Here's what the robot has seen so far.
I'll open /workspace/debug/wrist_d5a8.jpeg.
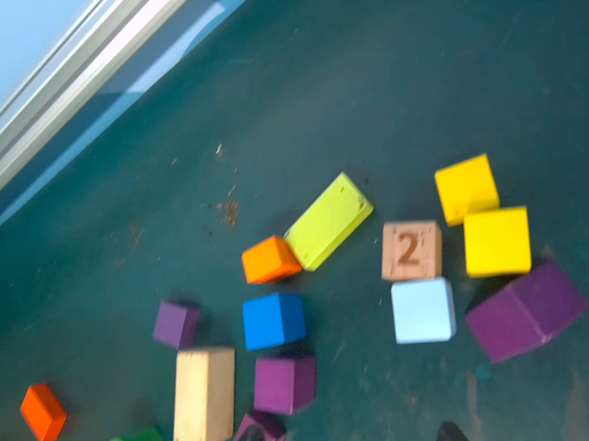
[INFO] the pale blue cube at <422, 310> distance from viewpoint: 183 mm
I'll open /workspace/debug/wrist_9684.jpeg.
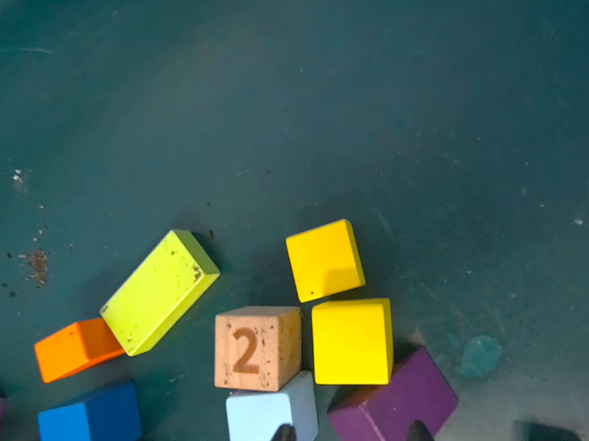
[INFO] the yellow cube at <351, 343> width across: 32 mm
